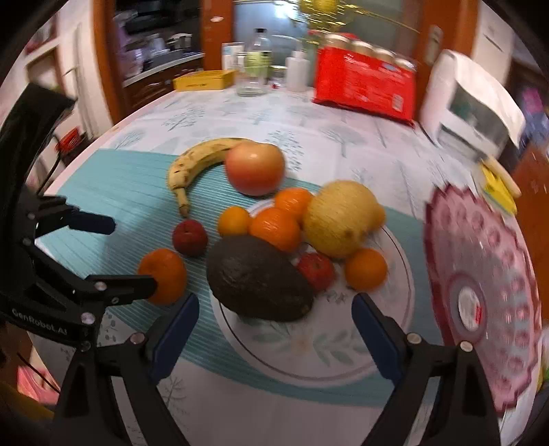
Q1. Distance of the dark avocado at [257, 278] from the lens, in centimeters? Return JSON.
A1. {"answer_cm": 13.0}

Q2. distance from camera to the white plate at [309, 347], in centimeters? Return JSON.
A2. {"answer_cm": 14.8}

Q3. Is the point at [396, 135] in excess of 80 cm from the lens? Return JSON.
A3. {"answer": false}

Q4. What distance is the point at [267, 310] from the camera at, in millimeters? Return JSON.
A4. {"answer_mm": 132}

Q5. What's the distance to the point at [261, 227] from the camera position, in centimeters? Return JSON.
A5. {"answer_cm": 16.9}

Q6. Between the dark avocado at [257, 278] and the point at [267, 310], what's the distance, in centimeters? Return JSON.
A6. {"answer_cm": 2.3}

